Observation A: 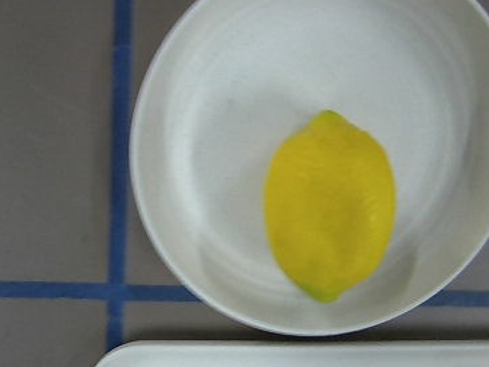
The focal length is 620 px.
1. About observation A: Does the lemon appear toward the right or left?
Right
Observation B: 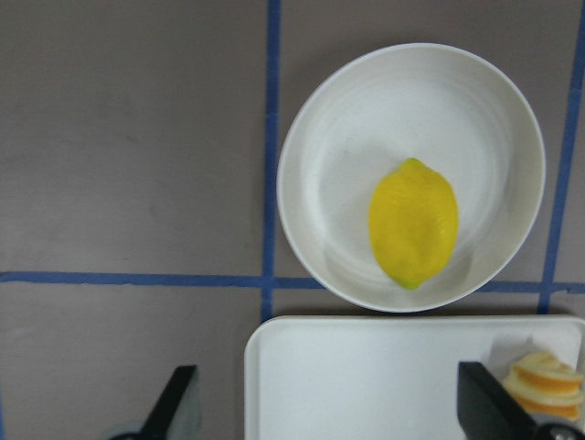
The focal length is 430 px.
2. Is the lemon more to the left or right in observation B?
Right
